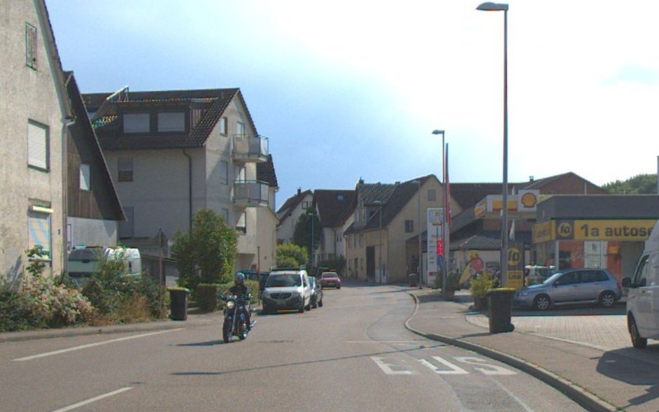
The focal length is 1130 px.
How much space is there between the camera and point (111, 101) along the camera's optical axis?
69970 millimetres

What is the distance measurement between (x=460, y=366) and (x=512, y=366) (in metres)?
0.92

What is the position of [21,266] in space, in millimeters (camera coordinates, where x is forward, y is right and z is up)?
(34953, -9215, -1778)

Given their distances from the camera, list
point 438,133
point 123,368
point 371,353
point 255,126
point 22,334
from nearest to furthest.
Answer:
point 123,368 < point 371,353 < point 22,334 < point 438,133 < point 255,126

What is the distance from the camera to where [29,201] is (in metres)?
35.9

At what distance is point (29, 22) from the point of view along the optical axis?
119 ft

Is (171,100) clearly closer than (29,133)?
No

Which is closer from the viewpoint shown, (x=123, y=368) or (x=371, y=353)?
(x=123, y=368)

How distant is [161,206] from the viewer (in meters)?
68.4

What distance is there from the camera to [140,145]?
6811cm

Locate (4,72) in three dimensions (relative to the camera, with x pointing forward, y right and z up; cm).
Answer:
(3428, -941, 368)

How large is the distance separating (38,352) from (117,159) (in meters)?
47.1

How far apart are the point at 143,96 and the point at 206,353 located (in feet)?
173

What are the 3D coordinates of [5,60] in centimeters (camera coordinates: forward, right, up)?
(3432, -940, 400)

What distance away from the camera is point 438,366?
19554 millimetres

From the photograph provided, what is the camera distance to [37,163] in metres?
36.8

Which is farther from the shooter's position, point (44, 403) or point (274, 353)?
point (274, 353)

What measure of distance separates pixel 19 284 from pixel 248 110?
40.8 meters

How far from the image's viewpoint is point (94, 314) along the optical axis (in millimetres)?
33539

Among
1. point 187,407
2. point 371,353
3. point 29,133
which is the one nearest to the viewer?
point 187,407

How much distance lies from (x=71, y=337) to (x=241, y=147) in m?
43.5

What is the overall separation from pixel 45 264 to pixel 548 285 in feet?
61.7

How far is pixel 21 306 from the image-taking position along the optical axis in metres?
30.1
